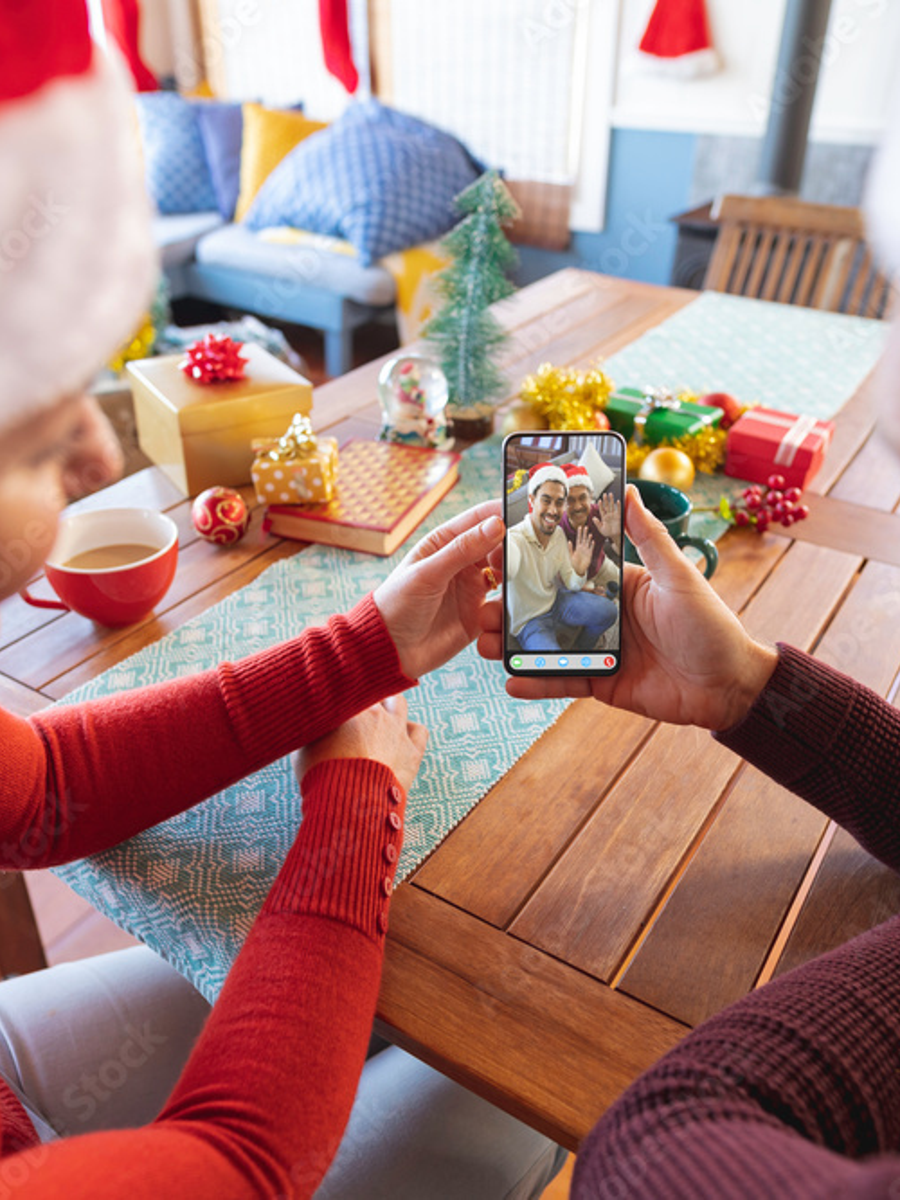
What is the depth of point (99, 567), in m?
0.904
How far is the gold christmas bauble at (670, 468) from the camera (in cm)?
108.1
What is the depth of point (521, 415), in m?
1.281
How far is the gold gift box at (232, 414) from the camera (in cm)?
113.9
